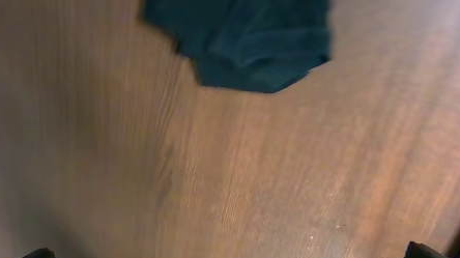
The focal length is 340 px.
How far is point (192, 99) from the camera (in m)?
0.368
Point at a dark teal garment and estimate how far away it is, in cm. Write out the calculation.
Location: (242, 21)
Endpoints: (153, 25), (327, 25)
Span in the image = 327 - 153 = 174 px
Actual span ≈ 15.9 cm
Distance from the camera = focal length × actual span / span in the image = 340 × 15.9 / 174 = 31.1 cm
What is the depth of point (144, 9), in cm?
34.5
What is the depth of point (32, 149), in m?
0.463
